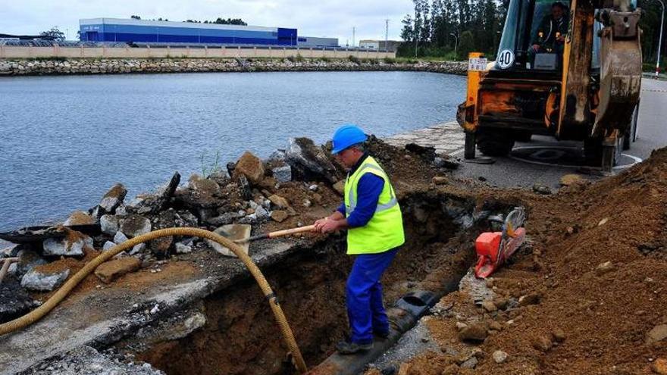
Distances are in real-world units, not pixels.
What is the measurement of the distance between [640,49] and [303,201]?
442 centimetres

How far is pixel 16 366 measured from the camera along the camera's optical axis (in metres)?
4.13

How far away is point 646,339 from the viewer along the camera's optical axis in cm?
374

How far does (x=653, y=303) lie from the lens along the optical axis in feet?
13.5

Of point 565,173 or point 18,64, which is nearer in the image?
point 565,173

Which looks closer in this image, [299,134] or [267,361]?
[267,361]

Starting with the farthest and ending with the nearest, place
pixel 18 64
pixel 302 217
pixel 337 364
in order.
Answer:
pixel 18 64, pixel 302 217, pixel 337 364

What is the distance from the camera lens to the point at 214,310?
5570 mm

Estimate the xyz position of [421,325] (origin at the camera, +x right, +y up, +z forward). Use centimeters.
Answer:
(76, -119, 508)

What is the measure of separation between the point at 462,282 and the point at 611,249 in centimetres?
139

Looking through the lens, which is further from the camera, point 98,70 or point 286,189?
point 98,70

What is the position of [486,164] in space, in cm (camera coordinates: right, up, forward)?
(286, 44, 1097)

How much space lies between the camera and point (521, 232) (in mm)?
6457

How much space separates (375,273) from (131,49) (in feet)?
206

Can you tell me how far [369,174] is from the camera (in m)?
4.35

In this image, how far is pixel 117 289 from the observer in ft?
17.3

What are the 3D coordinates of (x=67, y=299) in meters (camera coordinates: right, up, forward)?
(-2.29, -0.97, 5.06)

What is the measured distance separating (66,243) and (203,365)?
1.81m

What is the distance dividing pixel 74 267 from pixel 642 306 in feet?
15.8

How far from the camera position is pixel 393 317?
17.6 ft

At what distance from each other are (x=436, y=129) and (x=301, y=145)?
26.4 feet

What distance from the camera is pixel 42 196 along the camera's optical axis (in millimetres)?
11602

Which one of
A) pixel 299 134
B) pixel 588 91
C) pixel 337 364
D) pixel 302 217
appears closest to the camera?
pixel 337 364
